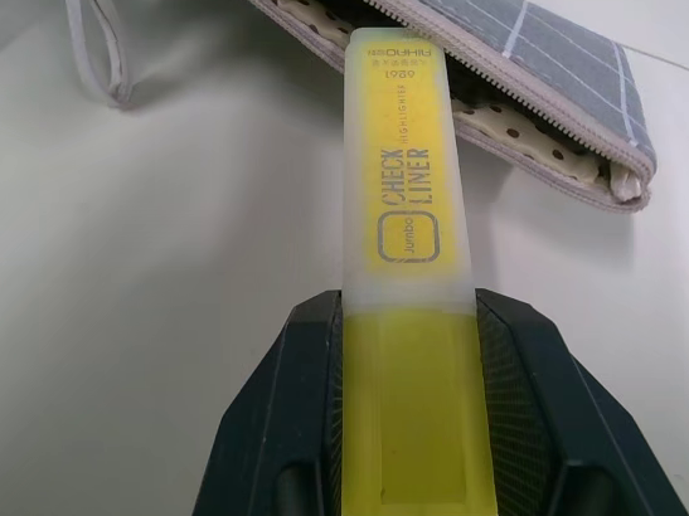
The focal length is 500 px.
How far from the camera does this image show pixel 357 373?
0.277 ft

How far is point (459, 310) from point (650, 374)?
10.4 centimetres

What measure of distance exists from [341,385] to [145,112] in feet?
0.486

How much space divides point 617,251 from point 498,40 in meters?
0.090

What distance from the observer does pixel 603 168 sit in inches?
6.18

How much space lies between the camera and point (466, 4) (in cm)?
14.3

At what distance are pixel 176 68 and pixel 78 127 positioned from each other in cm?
4.4

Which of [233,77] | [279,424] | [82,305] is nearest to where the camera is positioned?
[279,424]

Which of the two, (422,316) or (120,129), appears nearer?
(422,316)

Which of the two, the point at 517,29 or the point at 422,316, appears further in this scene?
the point at 517,29

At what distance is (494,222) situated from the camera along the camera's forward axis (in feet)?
0.583

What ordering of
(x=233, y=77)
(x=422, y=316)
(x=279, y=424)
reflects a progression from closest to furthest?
(x=279, y=424) → (x=422, y=316) → (x=233, y=77)

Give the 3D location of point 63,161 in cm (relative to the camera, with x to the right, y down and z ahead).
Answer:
(-9.6, -3.3, 17.1)

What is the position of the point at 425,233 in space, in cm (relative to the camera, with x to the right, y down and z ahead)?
(1.6, -0.5, 9.8)

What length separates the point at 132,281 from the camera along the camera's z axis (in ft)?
0.487

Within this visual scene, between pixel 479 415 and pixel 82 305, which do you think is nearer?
pixel 479 415

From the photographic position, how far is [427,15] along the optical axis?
128 mm

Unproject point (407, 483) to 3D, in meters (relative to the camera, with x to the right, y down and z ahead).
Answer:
(0.010, 0.036, 0.078)

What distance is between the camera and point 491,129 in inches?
5.96

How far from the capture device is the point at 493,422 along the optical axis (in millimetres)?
77

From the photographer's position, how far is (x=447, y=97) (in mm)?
121

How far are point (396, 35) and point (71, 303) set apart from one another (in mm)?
116

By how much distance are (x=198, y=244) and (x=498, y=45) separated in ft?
0.355
